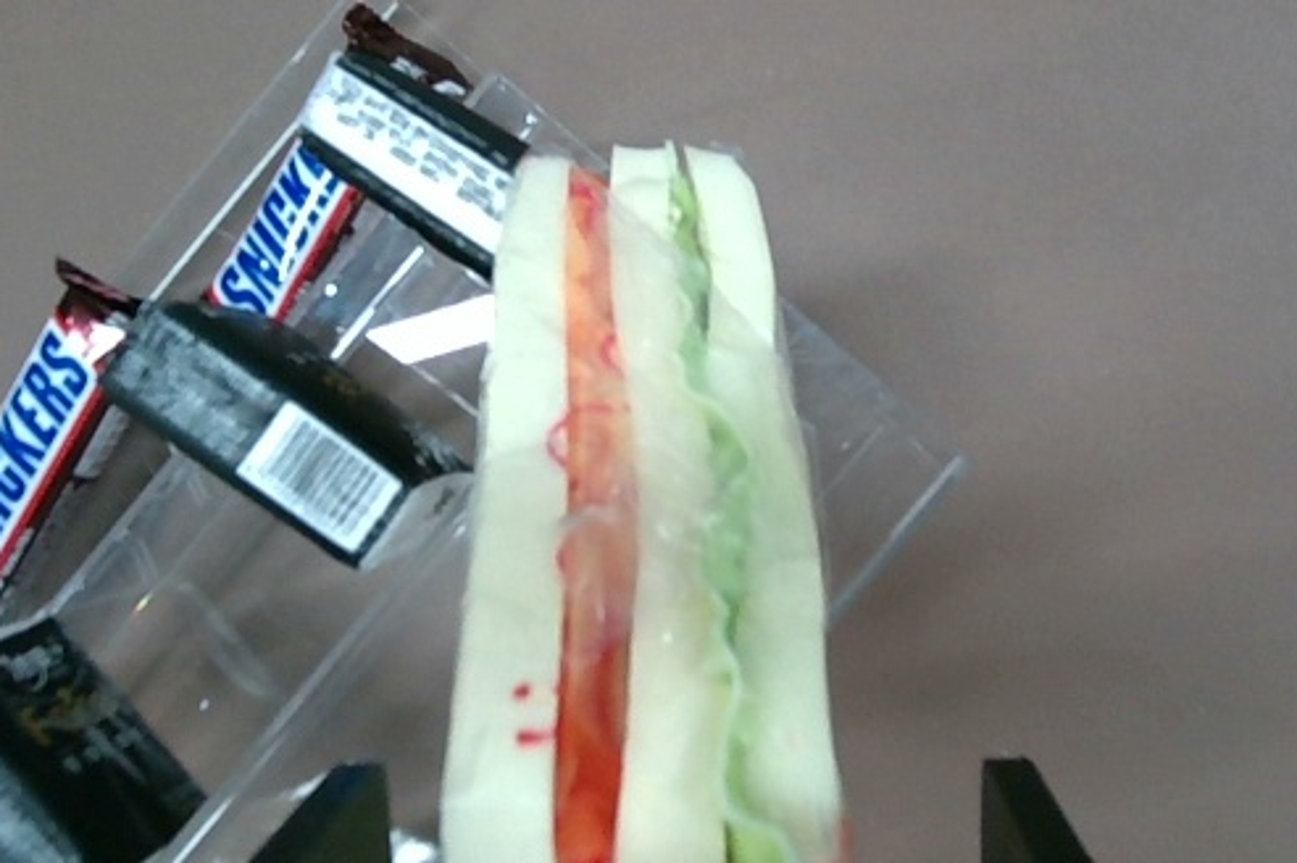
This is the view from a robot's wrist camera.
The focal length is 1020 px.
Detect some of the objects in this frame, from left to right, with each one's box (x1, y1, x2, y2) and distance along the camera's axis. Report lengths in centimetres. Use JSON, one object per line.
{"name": "black snack package", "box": [103, 303, 471, 566], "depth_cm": 23.2}
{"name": "Snickers bar", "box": [205, 3, 474, 318], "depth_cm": 32.6}
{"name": "black snack package", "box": [300, 53, 529, 276], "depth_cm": 23.4}

